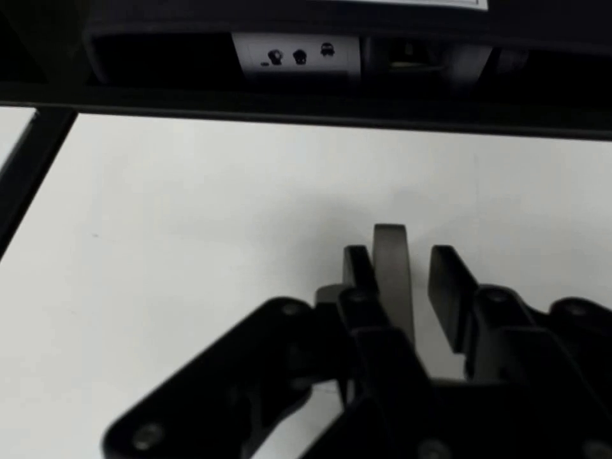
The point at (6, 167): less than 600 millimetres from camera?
yes
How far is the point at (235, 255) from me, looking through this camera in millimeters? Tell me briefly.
Looks like 214 millimetres.
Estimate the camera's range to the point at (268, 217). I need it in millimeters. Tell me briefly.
That's 225 millimetres.
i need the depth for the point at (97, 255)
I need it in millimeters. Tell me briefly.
Looks like 218 millimetres.
